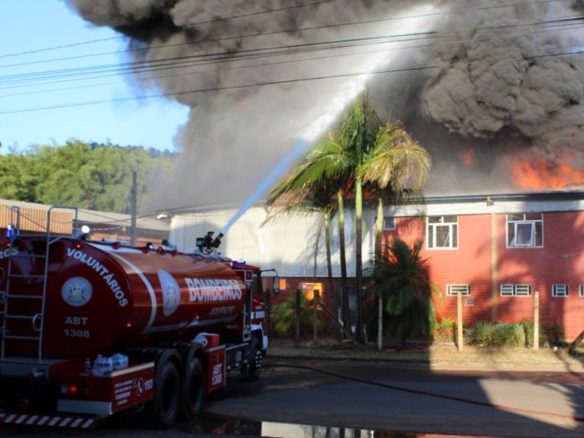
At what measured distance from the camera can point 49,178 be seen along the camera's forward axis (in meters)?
59.7

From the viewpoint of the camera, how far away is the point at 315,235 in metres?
28.9

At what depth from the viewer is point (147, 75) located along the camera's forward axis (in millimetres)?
36984

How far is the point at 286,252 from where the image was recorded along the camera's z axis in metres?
29.6

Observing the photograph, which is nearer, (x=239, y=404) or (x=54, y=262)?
(x=54, y=262)

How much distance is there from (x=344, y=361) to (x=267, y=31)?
58.7ft

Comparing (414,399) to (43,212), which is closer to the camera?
(414,399)

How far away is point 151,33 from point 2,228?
12.0 meters

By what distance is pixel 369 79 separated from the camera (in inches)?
1236

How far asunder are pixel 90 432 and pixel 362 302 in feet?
45.5

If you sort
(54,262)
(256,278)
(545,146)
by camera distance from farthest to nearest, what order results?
(545,146) → (256,278) → (54,262)

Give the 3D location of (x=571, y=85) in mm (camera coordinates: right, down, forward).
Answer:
(11312, -5432, 31442)

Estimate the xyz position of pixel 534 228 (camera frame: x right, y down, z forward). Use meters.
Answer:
(8.02, 0.30, 25.84)

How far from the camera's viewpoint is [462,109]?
105 ft

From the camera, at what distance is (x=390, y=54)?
3237cm

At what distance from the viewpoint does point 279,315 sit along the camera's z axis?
25287 mm

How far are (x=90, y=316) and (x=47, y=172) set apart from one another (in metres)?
53.2

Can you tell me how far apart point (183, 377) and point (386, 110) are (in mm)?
25574

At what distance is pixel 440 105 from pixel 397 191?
37.7 ft

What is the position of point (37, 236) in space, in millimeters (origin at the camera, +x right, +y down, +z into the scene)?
(-3229, 222, 10000)

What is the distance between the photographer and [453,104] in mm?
32083

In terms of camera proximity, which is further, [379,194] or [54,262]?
[379,194]

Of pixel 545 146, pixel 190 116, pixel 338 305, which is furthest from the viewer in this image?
pixel 190 116
